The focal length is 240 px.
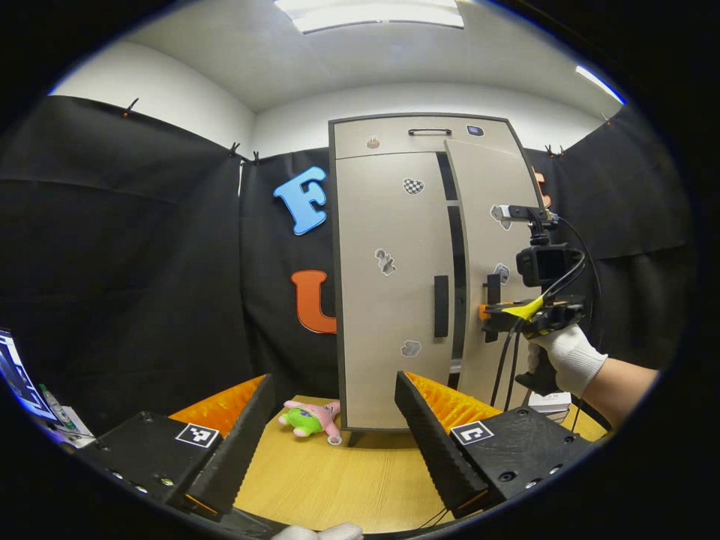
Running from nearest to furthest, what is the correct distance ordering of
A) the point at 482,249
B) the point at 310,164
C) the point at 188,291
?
the point at 482,249 → the point at 188,291 → the point at 310,164

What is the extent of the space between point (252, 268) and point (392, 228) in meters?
0.749

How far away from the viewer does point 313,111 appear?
42.19 inches

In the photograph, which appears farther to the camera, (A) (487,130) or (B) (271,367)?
(B) (271,367)

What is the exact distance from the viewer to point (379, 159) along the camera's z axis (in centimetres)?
52.1

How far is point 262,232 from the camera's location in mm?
1007

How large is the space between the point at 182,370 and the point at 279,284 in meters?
0.588

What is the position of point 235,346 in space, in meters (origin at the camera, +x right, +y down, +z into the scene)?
(-0.534, 0.378, 0.895)

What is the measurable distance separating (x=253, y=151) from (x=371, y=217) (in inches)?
39.71

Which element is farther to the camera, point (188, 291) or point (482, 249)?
point (188, 291)

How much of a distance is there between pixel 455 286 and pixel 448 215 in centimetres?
17.9

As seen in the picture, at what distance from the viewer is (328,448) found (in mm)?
561

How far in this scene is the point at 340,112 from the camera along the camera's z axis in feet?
3.445

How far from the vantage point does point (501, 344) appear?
45.3 cm

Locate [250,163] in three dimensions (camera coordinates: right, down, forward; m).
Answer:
(-0.534, -0.612, 1.007)

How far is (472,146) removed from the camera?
46.9cm

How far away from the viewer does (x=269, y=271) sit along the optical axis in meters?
1.006

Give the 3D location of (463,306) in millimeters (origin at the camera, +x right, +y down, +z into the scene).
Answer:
(236, 92, 505)

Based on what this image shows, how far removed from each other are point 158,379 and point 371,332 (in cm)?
76.3

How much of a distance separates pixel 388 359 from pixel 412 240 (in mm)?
314

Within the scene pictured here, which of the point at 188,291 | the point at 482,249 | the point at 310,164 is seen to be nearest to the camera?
the point at 482,249

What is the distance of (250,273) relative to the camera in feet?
3.305

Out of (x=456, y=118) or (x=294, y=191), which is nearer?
(x=456, y=118)
